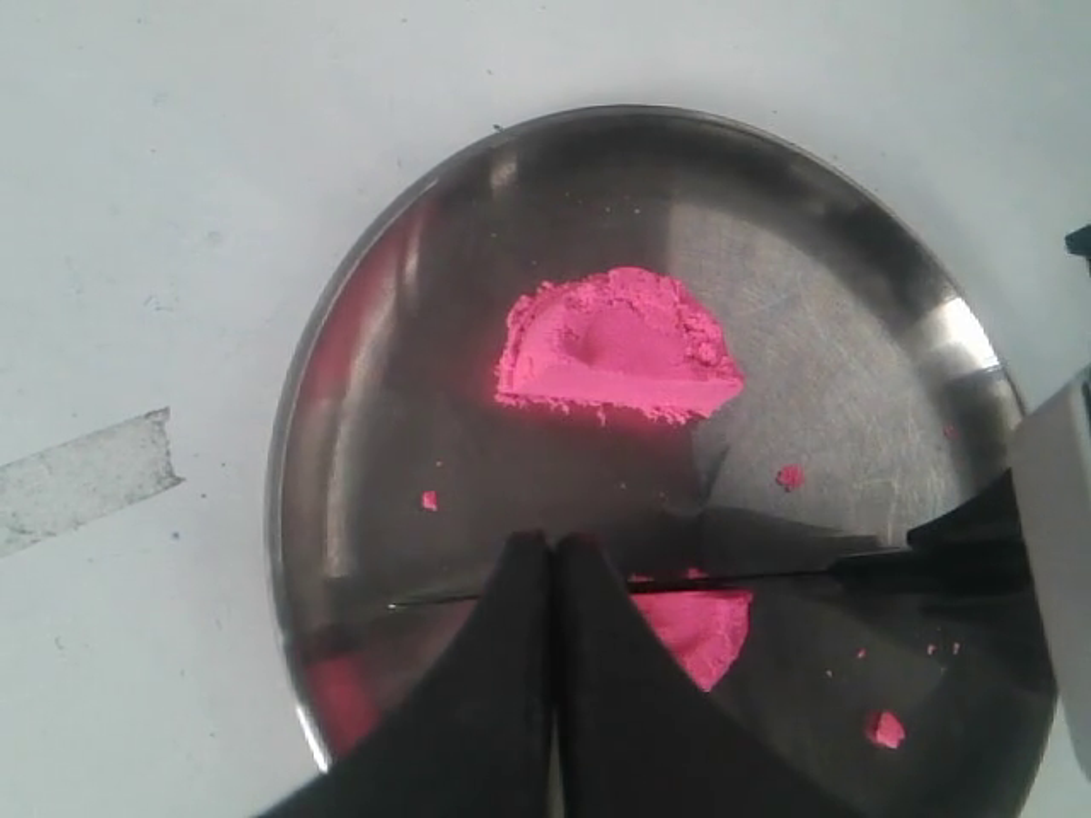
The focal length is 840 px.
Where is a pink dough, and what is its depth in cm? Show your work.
Pixel: (623, 336)
Edge pixels: (509, 329), (728, 353)
Span in pixels = √((728 − 509)² + (353 − 329)²) = 220 px
True span ≈ 6.6 cm
Distance from the camera = focal length × true span / span in pixels = 840 × 6.6 / 220 = 25.2 cm
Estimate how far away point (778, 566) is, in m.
0.266
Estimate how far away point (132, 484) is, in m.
0.209
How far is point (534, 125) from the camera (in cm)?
26.0
